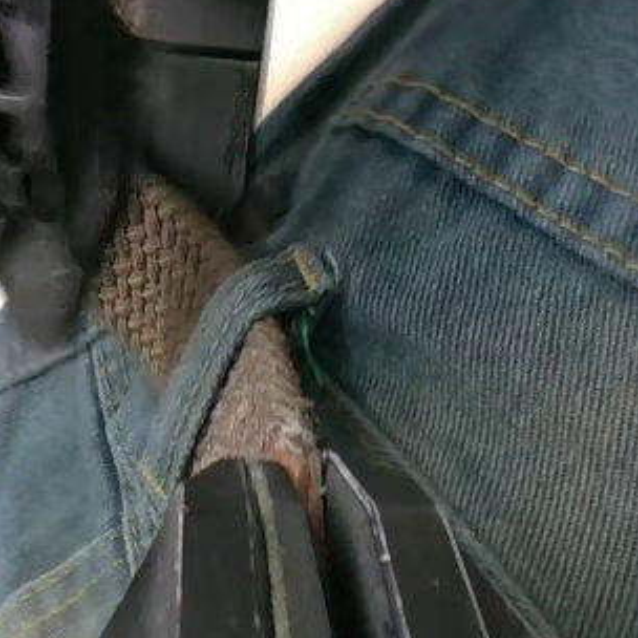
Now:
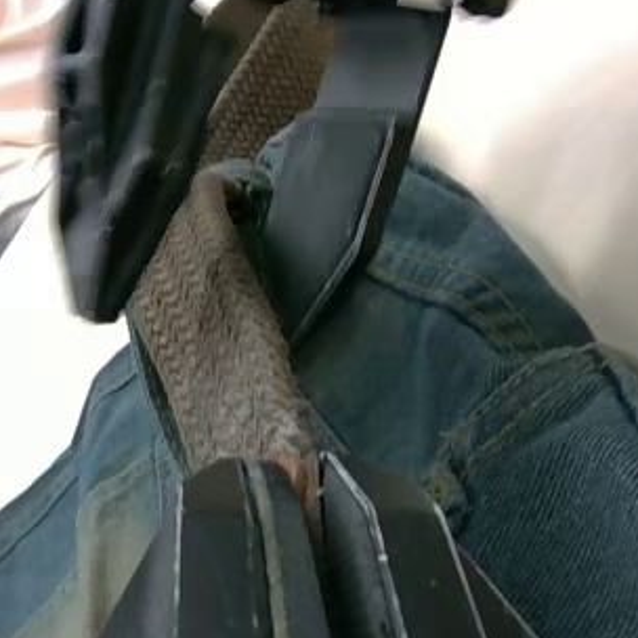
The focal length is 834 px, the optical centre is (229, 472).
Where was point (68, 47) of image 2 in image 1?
moved
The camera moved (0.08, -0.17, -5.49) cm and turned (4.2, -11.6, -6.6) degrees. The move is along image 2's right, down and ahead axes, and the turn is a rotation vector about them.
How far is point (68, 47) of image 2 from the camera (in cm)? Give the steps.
In image 1: it moved, so can't triangulate
Depth ≈ 13.1 cm
